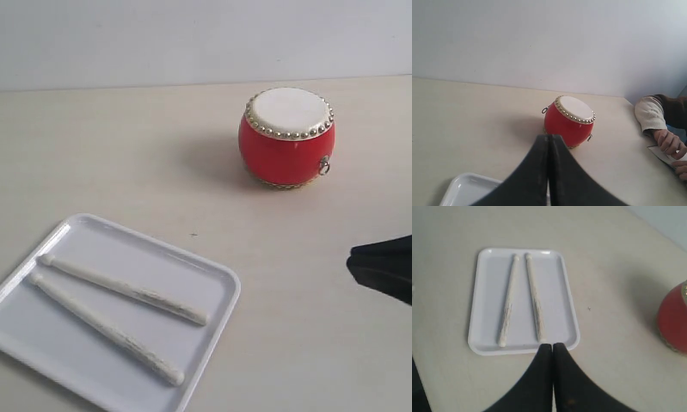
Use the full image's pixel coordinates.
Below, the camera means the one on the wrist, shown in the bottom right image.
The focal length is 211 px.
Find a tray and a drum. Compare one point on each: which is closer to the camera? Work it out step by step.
Tray: at (570, 307), depth ≈ 43.1 cm
Drum: at (674, 318), depth ≈ 36.7 cm
Depths: 36.7 < 43.1
Closer: drum
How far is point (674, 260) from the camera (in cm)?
57.7
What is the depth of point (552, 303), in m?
0.43
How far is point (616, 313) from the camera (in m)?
0.44
